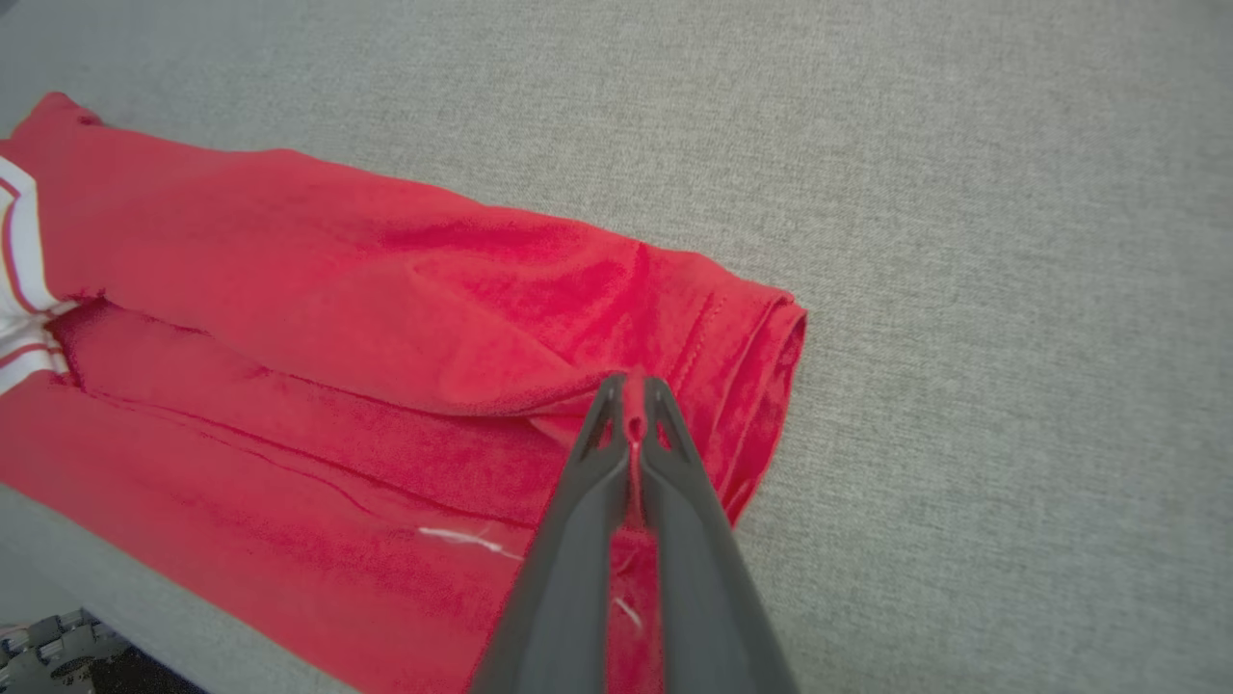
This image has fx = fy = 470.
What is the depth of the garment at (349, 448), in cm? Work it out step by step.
Actual size ≈ 15.9 cm
Edges: (299, 654), (415, 184)
Apparent size = √((415 − 299)² + (654 − 184)²) = 484 px
Distance from the camera = focal length × actual size ÷ apparent size = 470 × 15.9 ÷ 484 = 15.4 cm
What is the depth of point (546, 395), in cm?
13.2
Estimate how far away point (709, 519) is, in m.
0.069
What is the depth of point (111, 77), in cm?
27.0
